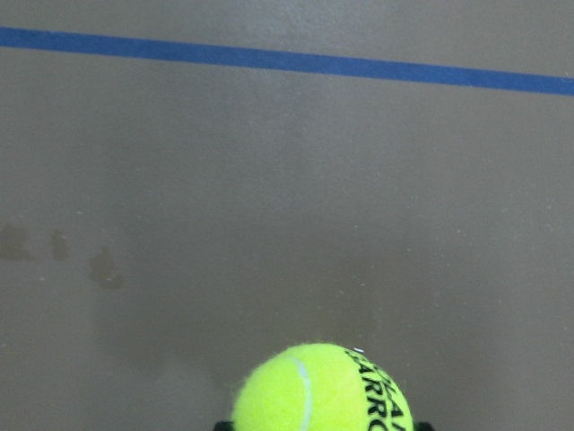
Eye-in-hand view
How far away does pixel [313, 32] sit from the point where this was shot in centimeters? Return JSON. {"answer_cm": 24.1}
How far away does pixel [334, 64] sit from the point where this was shot in centimeters? Return JSON. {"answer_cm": 24.0}
How far away does pixel [343, 118] sit from the point where this was shot in centimeters? Return JSON. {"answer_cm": 23.5}
How far away does pixel [508, 305] sit from the point where this was shot in centimeters? Return JSON. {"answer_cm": 22.6}
